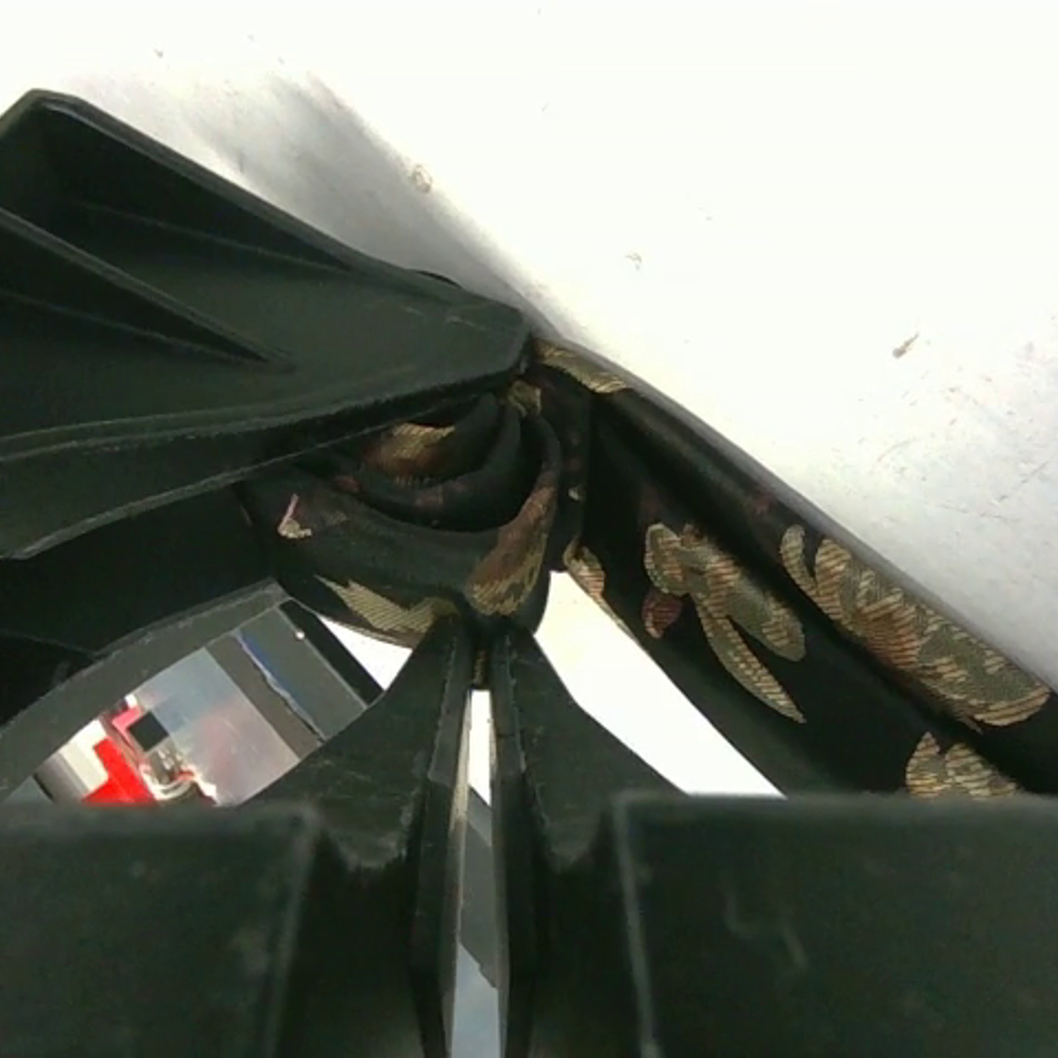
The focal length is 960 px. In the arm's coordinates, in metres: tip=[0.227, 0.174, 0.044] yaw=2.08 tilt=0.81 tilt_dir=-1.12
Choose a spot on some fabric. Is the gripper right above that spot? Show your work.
Fabric: at (424, 527)
Where the gripper would land: (582, 564)
Gap right in the image ≈ -0.011 m
Gap up in the image ≈ 0.019 m
Image right, in the arm's axes = (cos(yaw), sin(yaw)) = (cos(2.08), sin(2.08)) = (-0.487, 0.873)
Image up, in the arm's axes = (-sin(yaw), cos(yaw)) = (-0.873, -0.487)
Move = gap right * image right + gap up * image up = -0.011 * (-0.487, 0.873) + 0.019 * (-0.873, -0.487) = (-0.011, -0.019) m
Target = tip + move = (0.227, 0.174) + (-0.011, -0.019) = (0.216, 0.155) m
Length of the move = sqrt((-0.011)^2 + (-0.019)^2) = 0.022 m
Lined up (within 0.02 m)? 0.022 >= 0.02, so no
